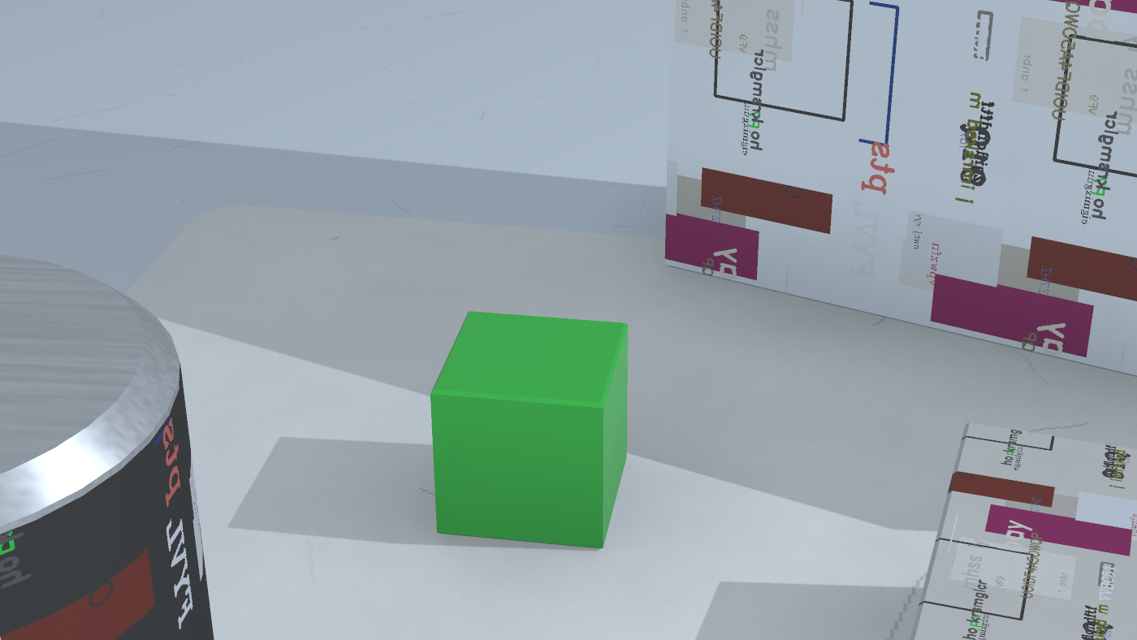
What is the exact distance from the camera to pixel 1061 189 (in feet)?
1.419

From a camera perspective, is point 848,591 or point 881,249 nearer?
point 848,591

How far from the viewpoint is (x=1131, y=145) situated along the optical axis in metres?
0.420

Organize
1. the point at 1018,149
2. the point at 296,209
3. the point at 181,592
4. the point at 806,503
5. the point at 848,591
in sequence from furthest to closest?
the point at 296,209
the point at 1018,149
the point at 806,503
the point at 848,591
the point at 181,592

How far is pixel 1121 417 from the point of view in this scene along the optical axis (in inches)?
16.84

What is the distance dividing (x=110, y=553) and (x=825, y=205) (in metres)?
0.280

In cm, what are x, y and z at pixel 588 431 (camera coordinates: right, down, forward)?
(0.4, 2.3, 36.8)

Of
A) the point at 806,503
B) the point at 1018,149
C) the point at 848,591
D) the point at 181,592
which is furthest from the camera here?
the point at 1018,149

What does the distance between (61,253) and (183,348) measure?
0.071 m

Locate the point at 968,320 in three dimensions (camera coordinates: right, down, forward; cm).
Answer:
(10.1, 0.0, 45.9)

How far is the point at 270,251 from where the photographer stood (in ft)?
1.667

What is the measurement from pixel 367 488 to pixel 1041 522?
0.152 metres

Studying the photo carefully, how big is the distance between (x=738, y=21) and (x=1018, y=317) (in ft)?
0.332

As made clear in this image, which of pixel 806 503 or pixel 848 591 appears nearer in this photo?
pixel 848 591

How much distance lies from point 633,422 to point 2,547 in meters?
0.234

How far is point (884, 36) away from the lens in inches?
17.25

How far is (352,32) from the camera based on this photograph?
2.192ft

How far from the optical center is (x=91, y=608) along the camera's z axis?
0.718ft

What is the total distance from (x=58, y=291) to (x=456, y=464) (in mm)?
142

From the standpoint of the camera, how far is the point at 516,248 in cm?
50.9

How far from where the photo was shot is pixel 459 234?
517 mm

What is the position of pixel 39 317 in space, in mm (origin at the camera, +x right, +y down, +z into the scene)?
(-70, 0, 241)
